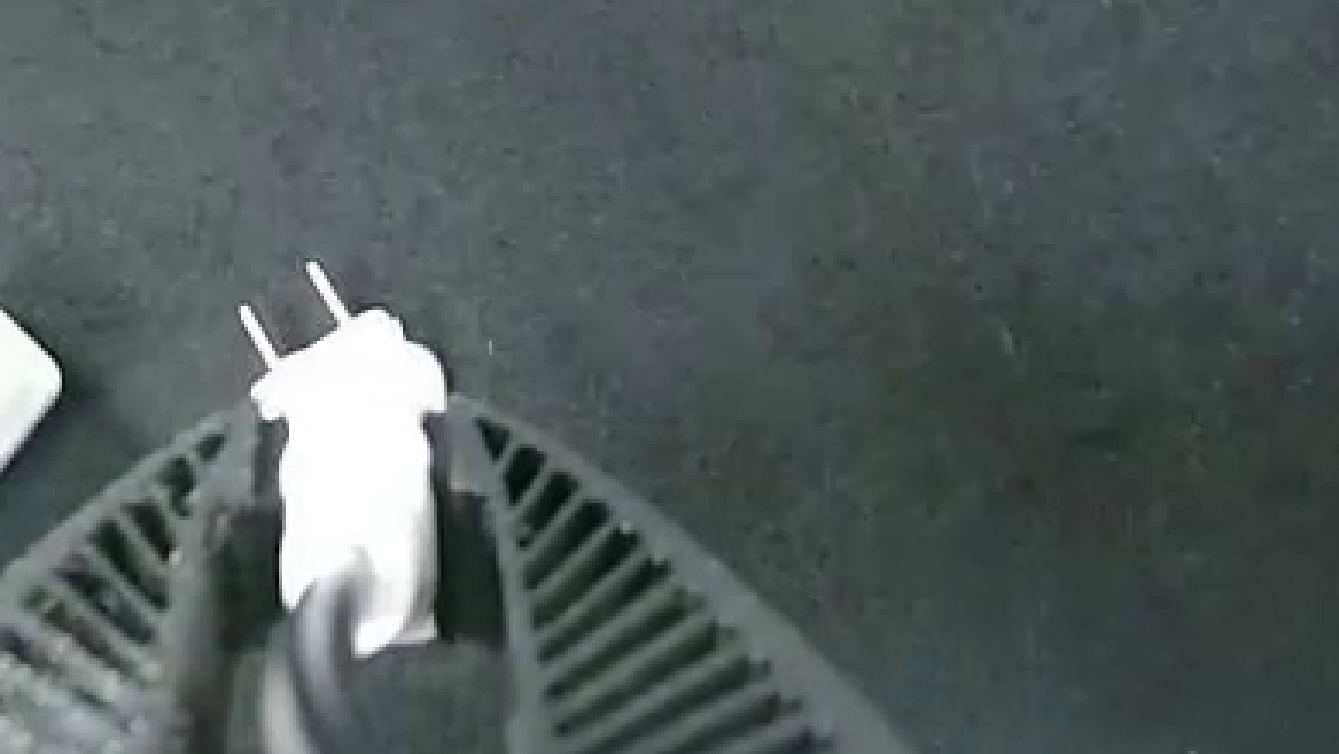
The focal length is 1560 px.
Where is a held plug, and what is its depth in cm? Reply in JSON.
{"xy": [349, 483], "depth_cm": 12.3}
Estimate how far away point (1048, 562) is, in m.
0.20
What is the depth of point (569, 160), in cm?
24.3
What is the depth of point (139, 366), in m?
0.25
